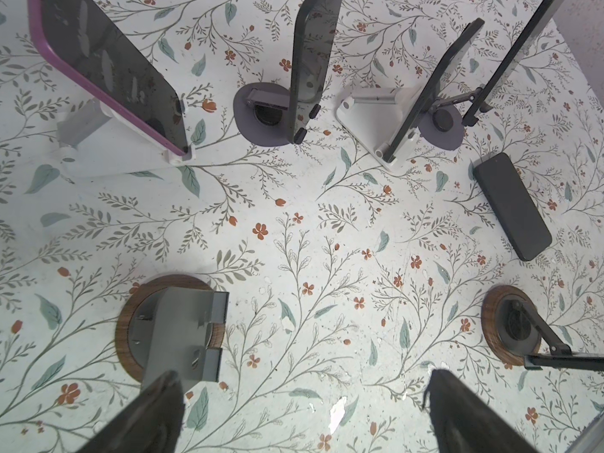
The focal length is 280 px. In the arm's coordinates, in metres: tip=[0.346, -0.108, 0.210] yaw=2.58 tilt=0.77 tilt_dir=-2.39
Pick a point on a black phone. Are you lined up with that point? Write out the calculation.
Black phone: at (516, 211)
Where the gripper would land, going straight down: (256, 334)
Offset right in the image ≈ 0.367 m
Offset up in the image ≈ 0.149 m
Image right, in the arm's axes = (cos(yaw), sin(yaw)) = (cos(2.58), sin(2.58)) = (-0.846, 0.533)
Image up, in the arm's axes = (-sin(yaw), cos(yaw)) = (-0.533, -0.846)
Move = offset right · image right + offset up · image up = 0.367 · (-0.846, 0.533) + 0.149 · (-0.533, -0.846) = (-0.390, 0.070) m
Goal = tip + move = (0.346, -0.108) + (-0.390, 0.070) = (-0.044, -0.038) m
Length of the move = √((-0.390)² + 0.070²) = 0.396 m
Lined up (within 0.02 m)? 0.396 ≥ 0.02, so no
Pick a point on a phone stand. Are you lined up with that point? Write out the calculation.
Phone stand: at (103, 146)
Where the gripper would land, going straight down: (256, 334)
Offset right in the image ≈ -0.154 m
Offset up in the image ≈ 0.164 m
Image right, in the arm's axes = (cos(yaw), sin(yaw)) = (cos(2.58), sin(2.58)) = (-0.846, 0.533)
Image up, in the arm's axes = (-sin(yaw), cos(yaw)) = (-0.533, -0.846)
Move = offset right · image right + offset up · image up = -0.154 · (-0.846, 0.533) + 0.164 · (-0.533, -0.846) = (0.043, -0.221) m
Goal = tip + move = (0.346, -0.108) + (0.043, -0.221) = (0.389, -0.329) m
Length of the move = √(0.043² + (-0.221)²) = 0.225 m
Lined up (within 0.02 m)? 0.225 ≥ 0.02, so no
